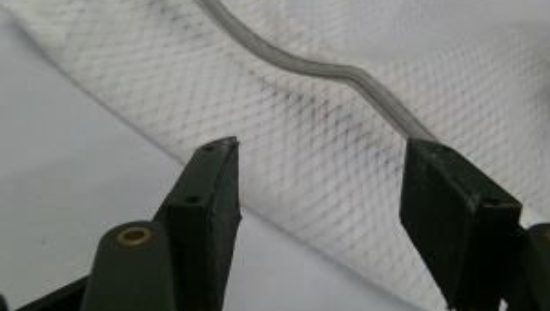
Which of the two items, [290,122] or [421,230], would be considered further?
[290,122]

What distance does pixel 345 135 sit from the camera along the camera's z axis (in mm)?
202

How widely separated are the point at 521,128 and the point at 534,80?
0.048 meters

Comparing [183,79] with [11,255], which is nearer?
[11,255]

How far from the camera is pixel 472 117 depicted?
235 millimetres

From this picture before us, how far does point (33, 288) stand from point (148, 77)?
0.316 feet

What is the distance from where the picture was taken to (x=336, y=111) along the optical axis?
20.6cm

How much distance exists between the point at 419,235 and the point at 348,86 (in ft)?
0.421

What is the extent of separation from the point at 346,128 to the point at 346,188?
0.112 ft

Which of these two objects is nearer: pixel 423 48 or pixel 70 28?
pixel 70 28

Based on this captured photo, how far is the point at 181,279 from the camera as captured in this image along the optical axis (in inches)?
3.05

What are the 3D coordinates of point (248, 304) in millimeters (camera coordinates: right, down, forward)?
(-10, 57, 149)

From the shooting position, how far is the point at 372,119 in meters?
0.211

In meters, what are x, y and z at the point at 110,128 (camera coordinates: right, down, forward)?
(-0.067, -0.011, 0.163)

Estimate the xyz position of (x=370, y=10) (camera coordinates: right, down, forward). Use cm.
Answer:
(6.3, -9.6, 26.1)

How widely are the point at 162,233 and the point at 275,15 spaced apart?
0.179 m

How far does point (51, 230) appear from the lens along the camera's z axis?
138 mm

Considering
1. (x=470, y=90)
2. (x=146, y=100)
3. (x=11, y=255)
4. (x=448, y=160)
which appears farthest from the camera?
(x=470, y=90)

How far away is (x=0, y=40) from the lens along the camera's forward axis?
0.165 m

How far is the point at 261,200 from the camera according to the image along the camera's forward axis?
17.0 cm

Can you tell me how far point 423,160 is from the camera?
0.095m

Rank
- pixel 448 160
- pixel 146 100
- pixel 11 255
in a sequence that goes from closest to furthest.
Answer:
1. pixel 448 160
2. pixel 11 255
3. pixel 146 100
